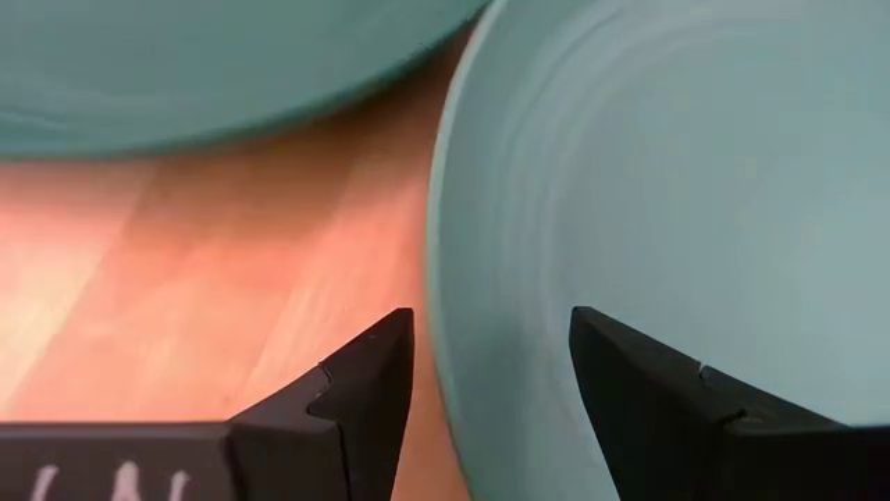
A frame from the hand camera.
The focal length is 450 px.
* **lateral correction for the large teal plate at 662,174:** right
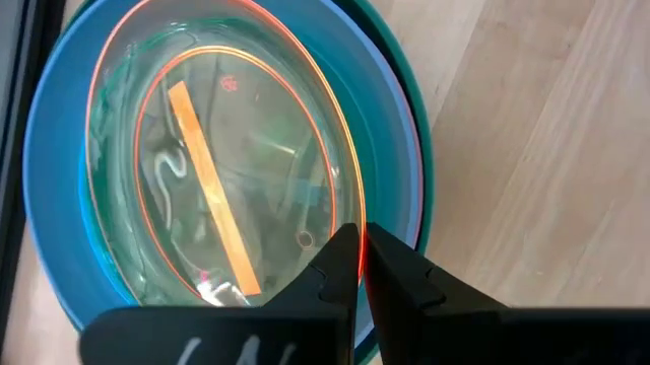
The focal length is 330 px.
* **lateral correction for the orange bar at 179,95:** left
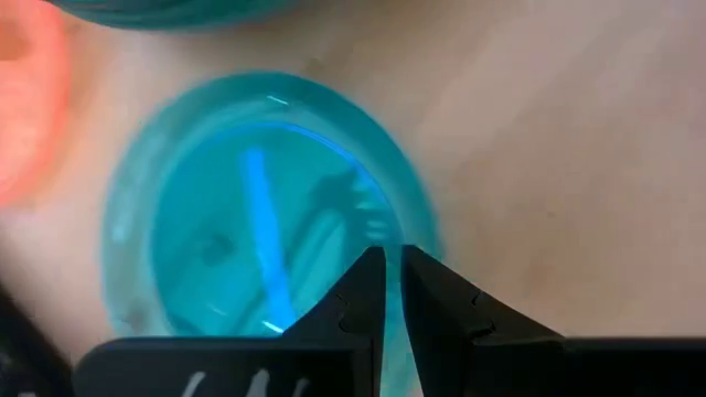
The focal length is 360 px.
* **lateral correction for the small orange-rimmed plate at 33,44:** left
